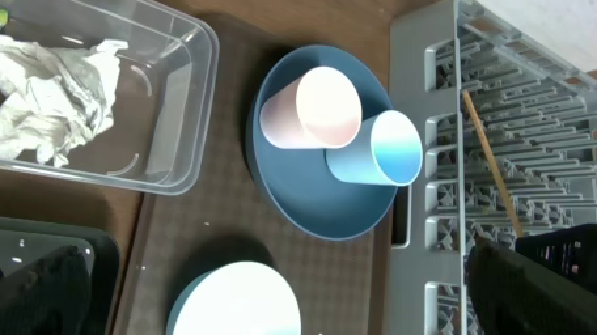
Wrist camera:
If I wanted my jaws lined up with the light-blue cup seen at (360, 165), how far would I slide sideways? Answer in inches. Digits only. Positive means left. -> -3
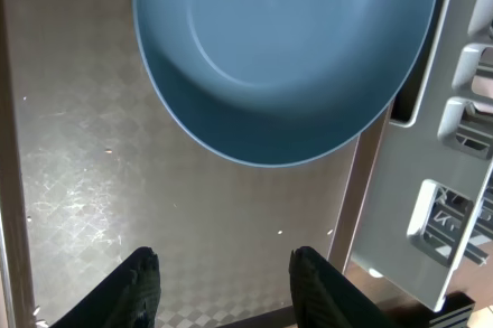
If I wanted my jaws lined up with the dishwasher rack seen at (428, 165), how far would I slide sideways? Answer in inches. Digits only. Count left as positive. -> -7
